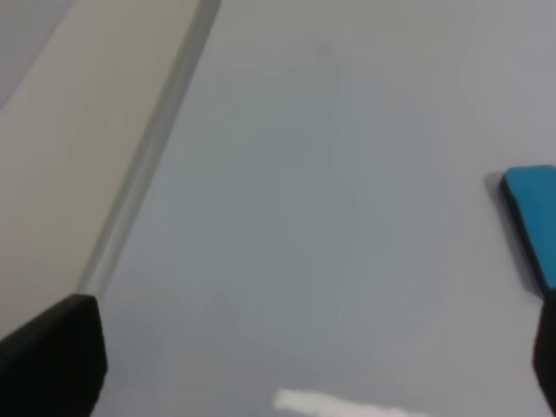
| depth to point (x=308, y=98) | 46 cm |
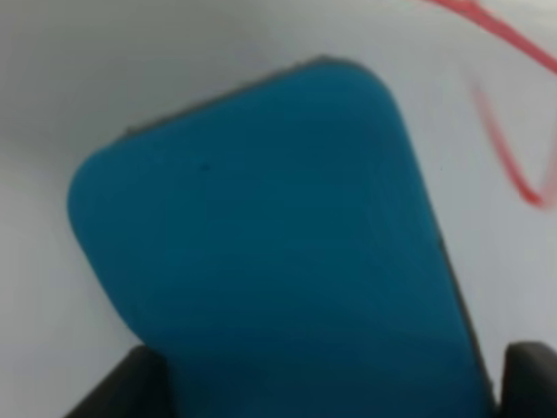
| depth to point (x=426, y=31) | 15 cm |
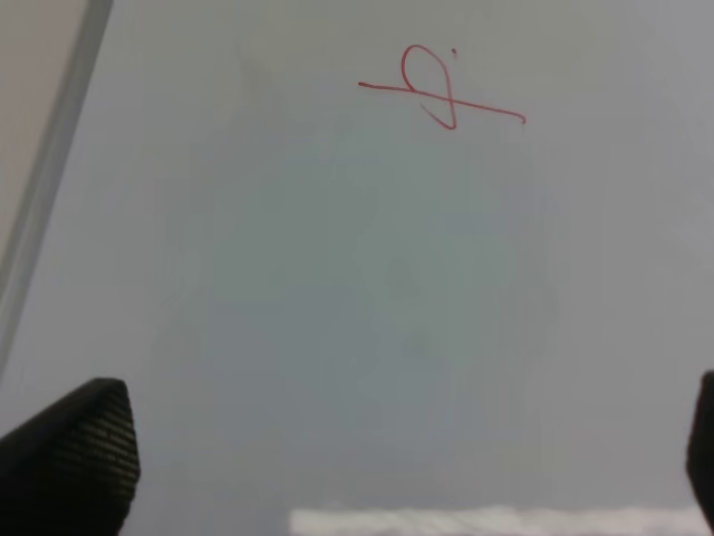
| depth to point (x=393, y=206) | 44 cm |
